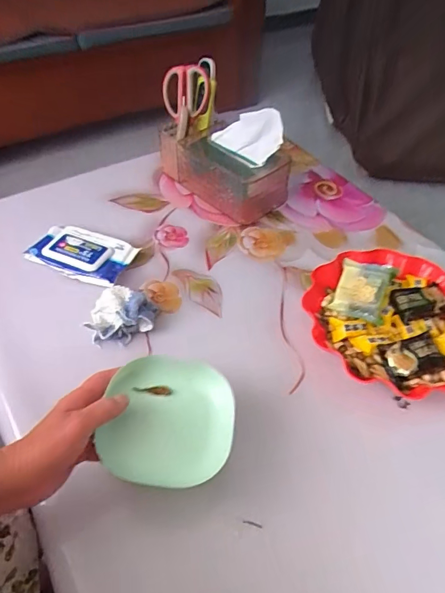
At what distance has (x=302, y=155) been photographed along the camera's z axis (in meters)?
0.85

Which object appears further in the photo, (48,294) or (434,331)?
(48,294)

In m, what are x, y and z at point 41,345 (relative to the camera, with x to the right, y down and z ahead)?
(-0.286, 0.077, 0.663)

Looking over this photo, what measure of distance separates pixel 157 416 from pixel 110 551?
175 mm

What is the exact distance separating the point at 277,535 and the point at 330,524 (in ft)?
0.20

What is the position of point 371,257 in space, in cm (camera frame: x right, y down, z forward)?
(22.2, -5.7, 62.4)

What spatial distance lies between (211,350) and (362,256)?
26.9 cm

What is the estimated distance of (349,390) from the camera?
0.51 meters

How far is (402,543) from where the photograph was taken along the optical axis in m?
0.44

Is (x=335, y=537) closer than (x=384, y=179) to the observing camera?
Yes

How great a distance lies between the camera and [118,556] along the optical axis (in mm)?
465

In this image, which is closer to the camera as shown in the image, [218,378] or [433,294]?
[218,378]

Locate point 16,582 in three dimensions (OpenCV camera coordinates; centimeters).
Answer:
(-19.6, 27.3, 39.9)

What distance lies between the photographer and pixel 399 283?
0.60m

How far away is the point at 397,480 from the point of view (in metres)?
0.47

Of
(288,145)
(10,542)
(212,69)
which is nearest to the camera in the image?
(10,542)

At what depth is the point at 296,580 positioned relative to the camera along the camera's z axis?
0.45m

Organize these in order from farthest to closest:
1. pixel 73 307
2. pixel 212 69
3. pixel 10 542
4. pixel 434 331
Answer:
pixel 212 69 > pixel 73 307 > pixel 434 331 > pixel 10 542

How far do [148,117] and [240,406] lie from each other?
4.418 ft

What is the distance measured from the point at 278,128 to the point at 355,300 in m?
0.30

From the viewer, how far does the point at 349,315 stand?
0.56 m

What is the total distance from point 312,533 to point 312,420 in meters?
0.12

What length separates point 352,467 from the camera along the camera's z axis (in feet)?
1.57
